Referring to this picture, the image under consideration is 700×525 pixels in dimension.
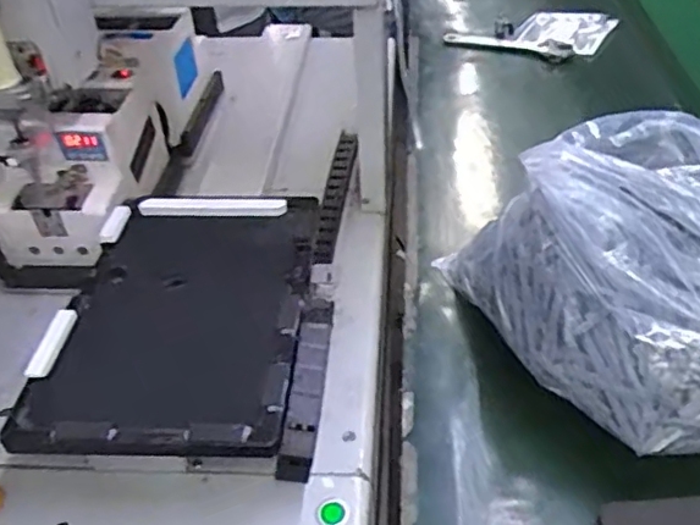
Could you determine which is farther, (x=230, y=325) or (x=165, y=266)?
(x=165, y=266)

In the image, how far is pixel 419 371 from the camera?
567 millimetres

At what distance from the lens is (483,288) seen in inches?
22.96

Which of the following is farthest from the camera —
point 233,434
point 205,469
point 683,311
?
point 205,469

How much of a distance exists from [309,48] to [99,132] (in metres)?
0.471

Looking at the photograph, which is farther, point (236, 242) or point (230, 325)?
point (236, 242)

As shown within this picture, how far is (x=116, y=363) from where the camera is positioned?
54.2 cm

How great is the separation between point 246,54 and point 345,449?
638 mm

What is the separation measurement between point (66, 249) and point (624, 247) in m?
0.510

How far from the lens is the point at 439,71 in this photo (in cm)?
105.0

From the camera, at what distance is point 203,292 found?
60.3 centimetres

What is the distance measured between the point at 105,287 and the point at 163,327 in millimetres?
71

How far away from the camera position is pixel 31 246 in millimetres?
685

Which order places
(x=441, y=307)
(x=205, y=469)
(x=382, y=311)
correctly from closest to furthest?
1. (x=205, y=469)
2. (x=441, y=307)
3. (x=382, y=311)

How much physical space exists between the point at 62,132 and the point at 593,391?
1.633ft

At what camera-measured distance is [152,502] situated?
53.8cm

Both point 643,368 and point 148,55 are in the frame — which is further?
point 148,55

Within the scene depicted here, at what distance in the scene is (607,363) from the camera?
1.499ft

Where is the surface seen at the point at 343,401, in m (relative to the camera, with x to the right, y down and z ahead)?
(-0.005, 0.117, 0.595)

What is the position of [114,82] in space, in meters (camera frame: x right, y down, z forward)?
(-0.232, -0.178, 0.705)

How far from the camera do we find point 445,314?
0.608 m

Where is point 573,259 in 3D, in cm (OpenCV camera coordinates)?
(15.5, -0.2, 47.8)

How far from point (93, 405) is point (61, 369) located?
4.8cm
